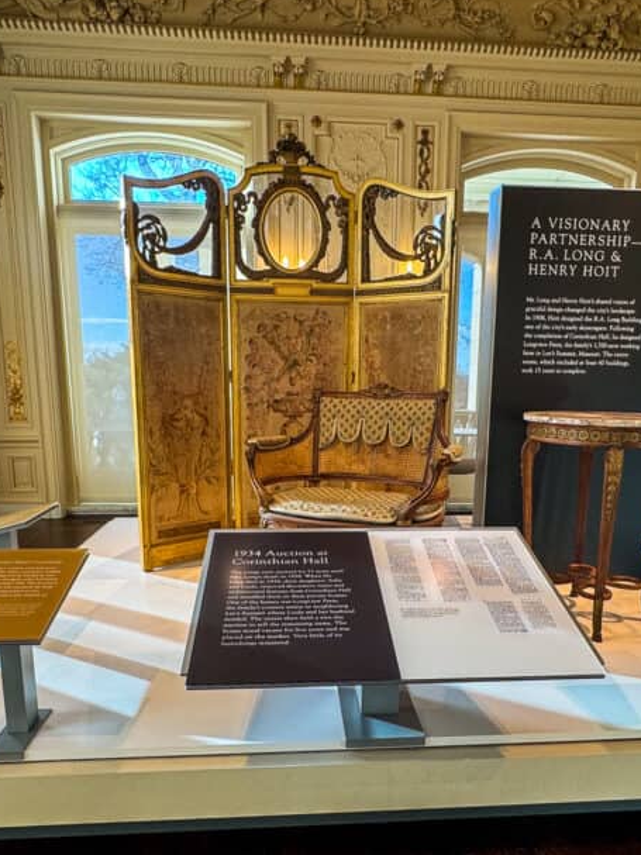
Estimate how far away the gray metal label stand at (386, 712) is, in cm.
167.5
